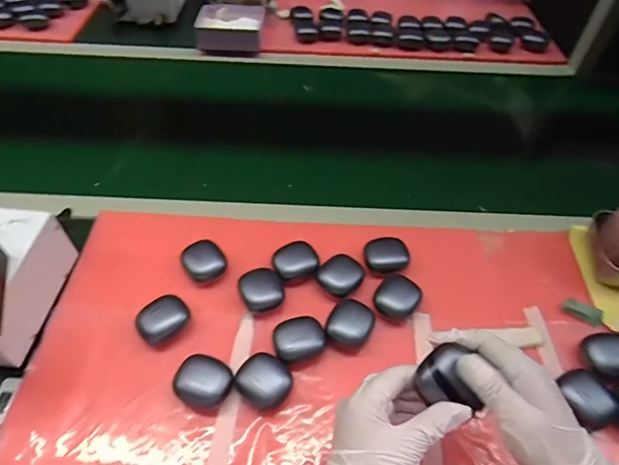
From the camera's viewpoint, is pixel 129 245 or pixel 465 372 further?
pixel 129 245

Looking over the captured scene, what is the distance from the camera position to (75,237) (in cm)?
58.7

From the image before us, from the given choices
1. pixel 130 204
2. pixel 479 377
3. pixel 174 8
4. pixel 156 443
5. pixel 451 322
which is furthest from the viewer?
pixel 174 8

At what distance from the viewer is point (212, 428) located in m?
0.430

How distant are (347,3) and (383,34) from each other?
1.320ft

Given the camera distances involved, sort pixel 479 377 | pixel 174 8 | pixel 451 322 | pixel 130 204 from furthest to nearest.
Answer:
pixel 174 8
pixel 130 204
pixel 451 322
pixel 479 377

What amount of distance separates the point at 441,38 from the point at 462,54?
0.058 metres

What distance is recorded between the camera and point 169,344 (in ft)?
1.605

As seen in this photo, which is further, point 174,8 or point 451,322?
point 174,8

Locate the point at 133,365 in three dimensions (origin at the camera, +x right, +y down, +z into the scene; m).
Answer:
(-0.194, 0.147, 0.478)

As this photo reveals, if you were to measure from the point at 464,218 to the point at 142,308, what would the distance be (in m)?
0.464

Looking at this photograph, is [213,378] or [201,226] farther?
[201,226]

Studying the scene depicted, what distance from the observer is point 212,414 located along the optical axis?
1.436 ft

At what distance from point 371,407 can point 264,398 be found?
156 millimetres

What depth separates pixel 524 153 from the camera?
96.6 cm

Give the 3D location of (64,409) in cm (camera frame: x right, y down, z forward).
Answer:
(-25.3, 18.3, 44.7)

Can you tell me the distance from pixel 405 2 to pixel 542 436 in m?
1.143

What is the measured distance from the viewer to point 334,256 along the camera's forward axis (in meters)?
0.548

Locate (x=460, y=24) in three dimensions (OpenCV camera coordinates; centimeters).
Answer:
(32.3, -44.4, 92.2)

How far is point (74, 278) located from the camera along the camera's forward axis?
1.787 feet

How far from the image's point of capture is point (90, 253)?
565 millimetres

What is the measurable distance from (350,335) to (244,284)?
0.458 ft

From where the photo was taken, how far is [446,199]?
3.834 ft
